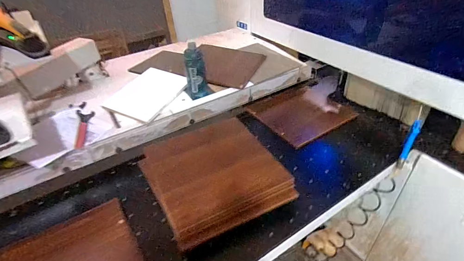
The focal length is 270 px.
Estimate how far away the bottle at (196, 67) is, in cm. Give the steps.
Edge pixels: (188, 42), (202, 97)
Real span ~ 25.0 cm
Span in pixels = sqrt((202 - 188)**2 + (97 - 42)**2) = 57 px
Distance = focal length * real span / span in pixels = 270 * 25.0 / 57 = 118.4 cm
